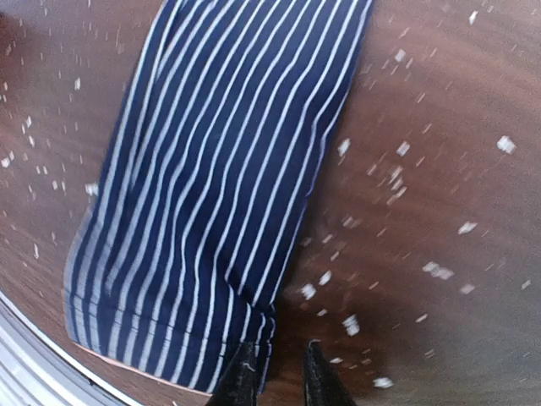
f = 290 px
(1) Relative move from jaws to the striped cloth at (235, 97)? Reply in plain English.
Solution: To get to the striped cloth: 0.018 meters to the left, 0.081 meters up and 0.056 meters forward.
